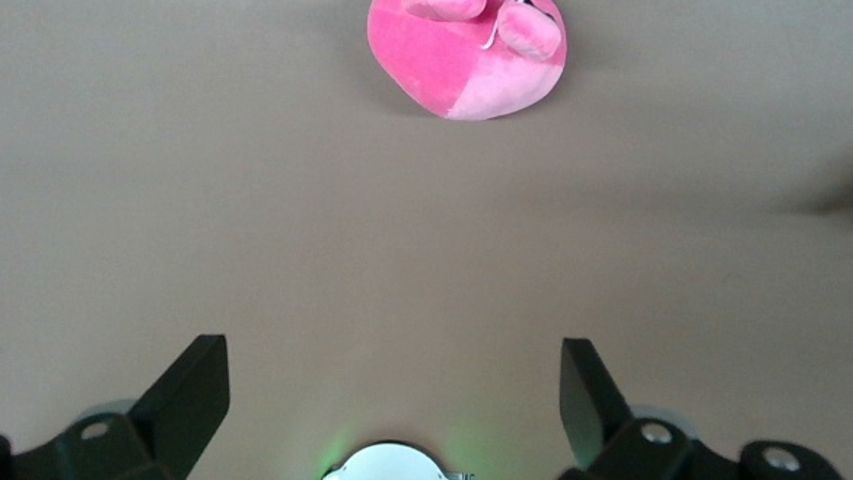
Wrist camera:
Seen from the gripper's frame, the fingertips reach the pink toy by moving 3.8 cm to the right, 14.0 cm up and 30.1 cm forward.
